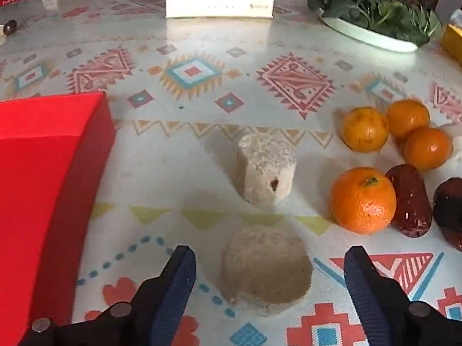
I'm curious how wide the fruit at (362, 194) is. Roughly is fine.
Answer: Approximately 34 mm.
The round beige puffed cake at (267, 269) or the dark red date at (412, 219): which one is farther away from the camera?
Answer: Probably the dark red date.
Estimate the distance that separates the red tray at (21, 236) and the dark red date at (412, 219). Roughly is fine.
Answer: Estimated: 217 mm.
